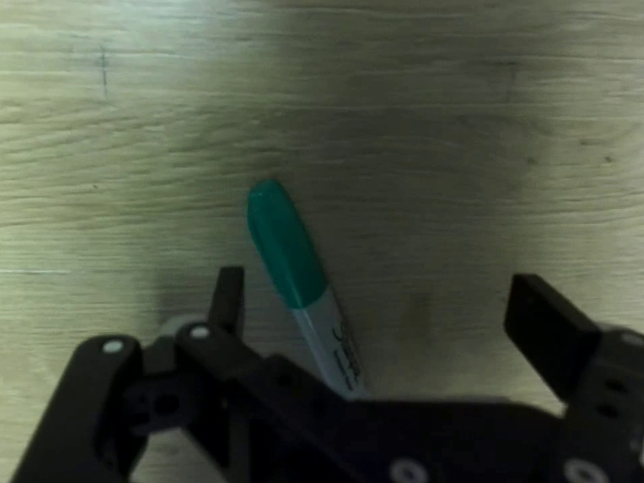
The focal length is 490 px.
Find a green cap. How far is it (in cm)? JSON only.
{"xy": [280, 236], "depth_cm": 19.3}
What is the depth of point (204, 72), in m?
0.18
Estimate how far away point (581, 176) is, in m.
0.22
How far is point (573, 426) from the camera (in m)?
0.08
